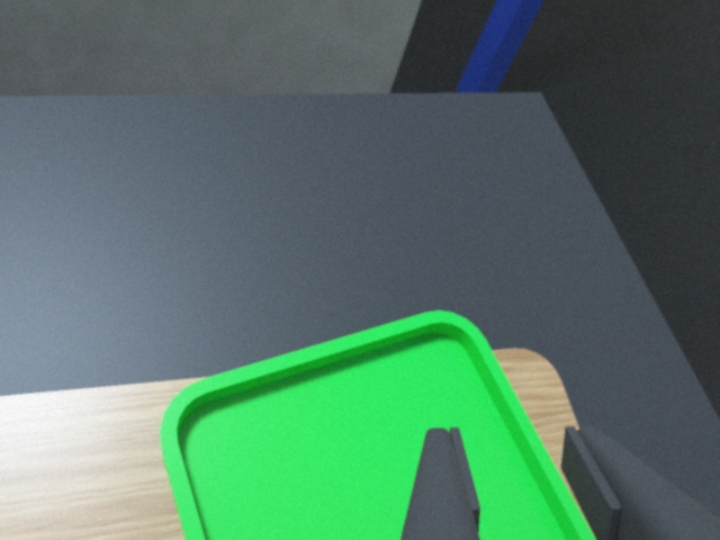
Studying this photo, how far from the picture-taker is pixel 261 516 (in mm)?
222

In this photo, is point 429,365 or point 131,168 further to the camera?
point 131,168

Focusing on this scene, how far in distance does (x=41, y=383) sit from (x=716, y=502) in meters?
0.284

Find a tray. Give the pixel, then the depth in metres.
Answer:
(358, 440), 0.245 metres

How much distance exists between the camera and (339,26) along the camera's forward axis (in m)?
0.572

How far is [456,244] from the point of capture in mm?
314

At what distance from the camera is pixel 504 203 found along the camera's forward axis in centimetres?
33.8

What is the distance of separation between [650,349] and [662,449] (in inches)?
2.01

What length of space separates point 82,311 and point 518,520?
193 mm

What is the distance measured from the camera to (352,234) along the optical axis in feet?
0.994

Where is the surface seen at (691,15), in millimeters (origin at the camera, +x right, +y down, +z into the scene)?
(1088, -837, 2030)

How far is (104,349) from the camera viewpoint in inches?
9.65

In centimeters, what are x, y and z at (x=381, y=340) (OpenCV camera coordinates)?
(0.9, 3.0, 26.2)

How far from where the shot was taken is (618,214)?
144.5 cm

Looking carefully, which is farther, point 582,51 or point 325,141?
point 582,51

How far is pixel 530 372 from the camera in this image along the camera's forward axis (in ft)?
0.929

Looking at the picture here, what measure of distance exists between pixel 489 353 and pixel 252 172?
14.5cm
